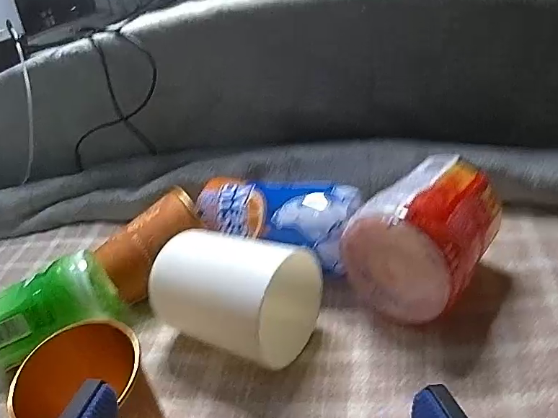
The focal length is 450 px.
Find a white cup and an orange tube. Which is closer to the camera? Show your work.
White cup: at (236, 298), depth ≈ 24.3 cm
Orange tube: at (143, 241), depth ≈ 32.8 cm
Comparison: 24.3 < 32.8
Closer to the camera: white cup
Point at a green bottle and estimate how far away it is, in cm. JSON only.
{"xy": [42, 305], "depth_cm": 29.6}
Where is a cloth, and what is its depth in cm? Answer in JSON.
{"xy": [474, 363], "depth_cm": 24.6}
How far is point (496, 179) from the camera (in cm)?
33.9
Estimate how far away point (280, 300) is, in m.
0.250
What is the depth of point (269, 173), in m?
0.404
